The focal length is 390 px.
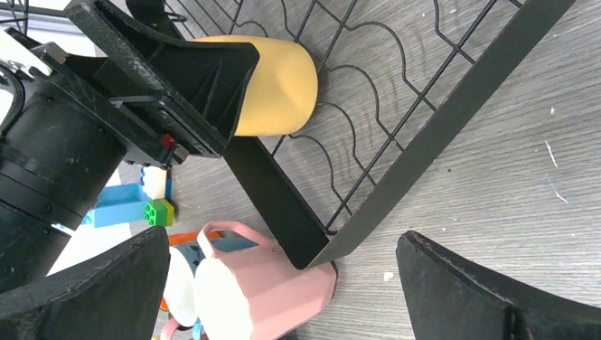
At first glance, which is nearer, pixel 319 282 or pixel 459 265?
pixel 459 265

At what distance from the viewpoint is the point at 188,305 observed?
388 mm

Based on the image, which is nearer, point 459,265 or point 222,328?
point 459,265

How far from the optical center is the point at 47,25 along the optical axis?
2.504 feet

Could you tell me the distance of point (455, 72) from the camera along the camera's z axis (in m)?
0.269

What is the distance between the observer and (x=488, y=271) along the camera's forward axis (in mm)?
100

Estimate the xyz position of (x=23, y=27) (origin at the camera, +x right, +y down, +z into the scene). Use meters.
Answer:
(-0.227, -0.116, 0.317)

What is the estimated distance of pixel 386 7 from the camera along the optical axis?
301mm

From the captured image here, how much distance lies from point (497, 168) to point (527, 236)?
4.6 cm

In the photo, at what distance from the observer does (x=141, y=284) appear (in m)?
0.118

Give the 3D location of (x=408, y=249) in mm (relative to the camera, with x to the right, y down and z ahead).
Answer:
(38, 28, 137)

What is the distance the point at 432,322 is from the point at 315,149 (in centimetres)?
25.2

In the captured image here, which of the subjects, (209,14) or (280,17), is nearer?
(280,17)

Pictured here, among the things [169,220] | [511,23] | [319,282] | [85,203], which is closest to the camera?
[511,23]

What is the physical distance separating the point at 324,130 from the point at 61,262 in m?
0.657

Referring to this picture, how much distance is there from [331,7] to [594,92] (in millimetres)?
203

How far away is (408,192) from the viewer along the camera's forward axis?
30.3 centimetres

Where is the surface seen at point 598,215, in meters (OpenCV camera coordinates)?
(0.166, 0.026, 0.219)

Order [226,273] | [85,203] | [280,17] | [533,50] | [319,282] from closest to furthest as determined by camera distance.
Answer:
[85,203], [533,50], [226,273], [319,282], [280,17]

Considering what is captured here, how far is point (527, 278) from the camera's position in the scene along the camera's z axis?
9.74 inches

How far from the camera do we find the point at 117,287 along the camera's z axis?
0.101 meters

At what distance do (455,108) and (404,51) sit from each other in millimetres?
95

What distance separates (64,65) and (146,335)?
0.444 ft
